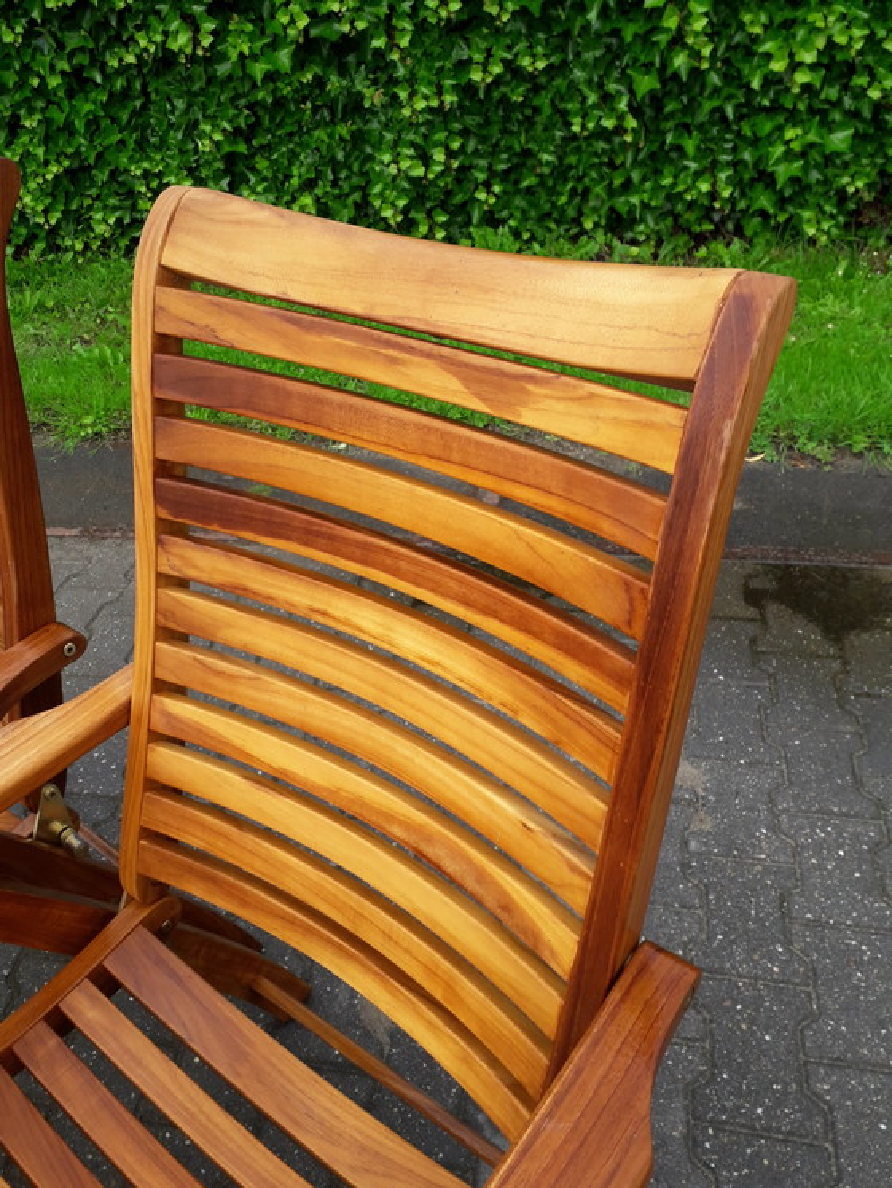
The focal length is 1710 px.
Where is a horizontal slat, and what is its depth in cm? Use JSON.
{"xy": [453, 285], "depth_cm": 120.4}
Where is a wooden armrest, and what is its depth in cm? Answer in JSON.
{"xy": [606, 1088], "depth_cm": 113.1}
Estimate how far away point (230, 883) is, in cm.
148.1
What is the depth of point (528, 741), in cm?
128.3
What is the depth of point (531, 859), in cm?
127.6
